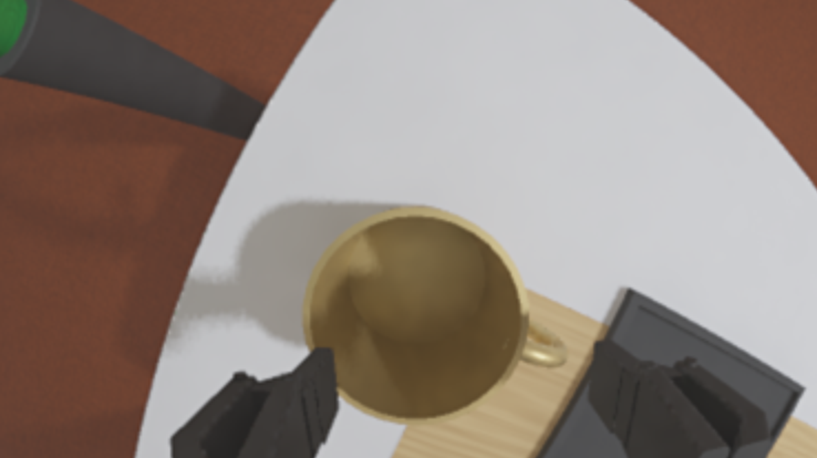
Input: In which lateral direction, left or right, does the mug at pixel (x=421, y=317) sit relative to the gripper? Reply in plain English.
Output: Should be left.
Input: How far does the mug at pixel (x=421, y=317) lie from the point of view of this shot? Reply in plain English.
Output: 25.6 cm from the camera.
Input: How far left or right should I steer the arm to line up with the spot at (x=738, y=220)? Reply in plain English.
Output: Close to 21.6 cm to the right.
